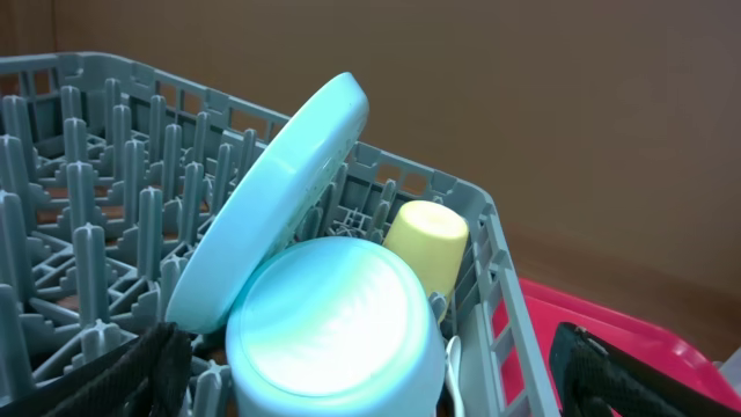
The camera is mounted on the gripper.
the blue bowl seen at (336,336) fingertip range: 7.9 centimeters
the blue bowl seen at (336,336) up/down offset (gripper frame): down 5.4 centimeters
